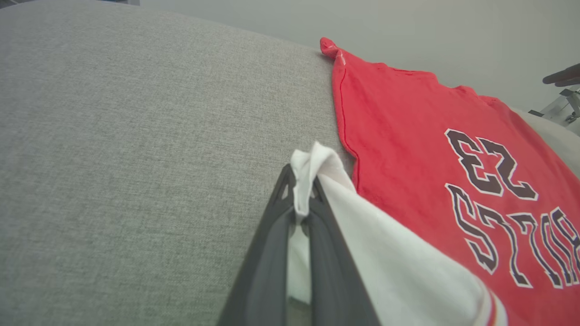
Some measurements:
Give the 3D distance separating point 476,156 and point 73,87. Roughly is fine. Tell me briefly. It's about 15 inches.
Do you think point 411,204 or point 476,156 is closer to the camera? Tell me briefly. Closer: point 411,204
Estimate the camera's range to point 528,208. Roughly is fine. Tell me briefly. I'd estimate 8 inches.
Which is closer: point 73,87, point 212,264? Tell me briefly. Point 212,264 is closer.
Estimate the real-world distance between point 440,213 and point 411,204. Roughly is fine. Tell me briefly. Around 1 inch.
